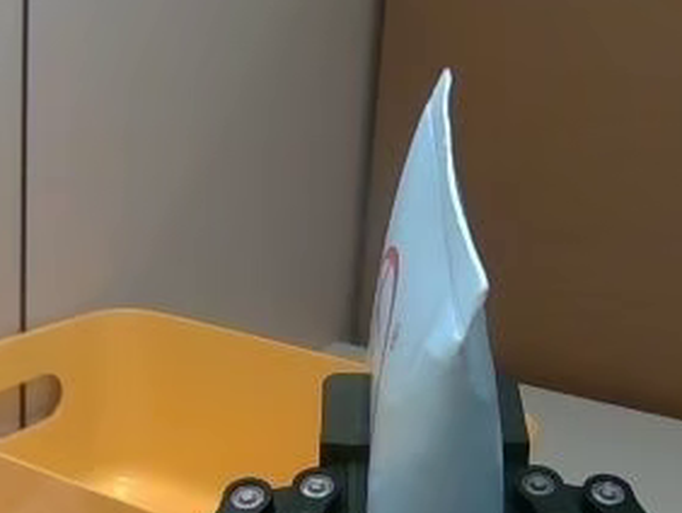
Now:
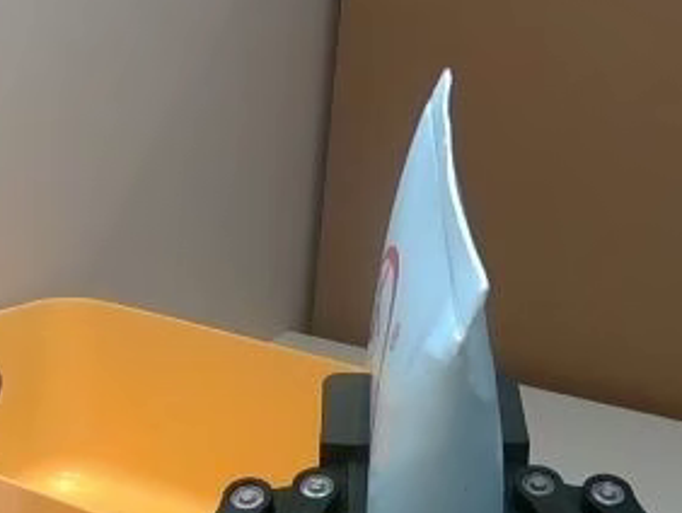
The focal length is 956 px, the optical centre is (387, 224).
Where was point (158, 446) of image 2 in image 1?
[210, 452]
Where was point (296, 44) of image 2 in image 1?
[339, 60]
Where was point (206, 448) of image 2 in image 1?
[256, 454]
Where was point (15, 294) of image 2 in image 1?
[75, 304]
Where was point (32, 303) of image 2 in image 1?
[90, 314]
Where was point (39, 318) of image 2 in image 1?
[97, 328]
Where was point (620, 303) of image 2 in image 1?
[660, 313]
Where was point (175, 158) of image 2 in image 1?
[224, 173]
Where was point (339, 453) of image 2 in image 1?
on the gripper
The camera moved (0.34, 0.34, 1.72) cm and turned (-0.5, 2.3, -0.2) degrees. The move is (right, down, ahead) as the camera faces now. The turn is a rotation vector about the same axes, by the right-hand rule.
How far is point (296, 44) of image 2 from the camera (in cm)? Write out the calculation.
In image 1: (339, 60)
Lens distortion: small
Corrected for the turn = (339, 60) rotated by (0.5, -2.3, 0.2) degrees = (301, 51)
Parallax in y = 51 − 44 = 7 px, too small to triangulate
Estimated depth ≈ 85.3 cm
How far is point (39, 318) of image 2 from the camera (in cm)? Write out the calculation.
In image 1: (97, 328)
Lens distortion: small
Corrected for the turn = (97, 328) rotated by (0.5, -2.3, 0.2) degrees = (54, 320)
Parallax in x = 54 − 39 = 15 px
Pixels from centre = 54 − 387 = -333 px
Depth = (focal length × move right − pixels from centre × move ahead) ÷ parallax = (956 × 0.34 − (-333) × 1.72) ÷ 15 = (325.04 − (-572.76)) ÷ 15 = 897.8 ÷ 15 = 59.9 cm
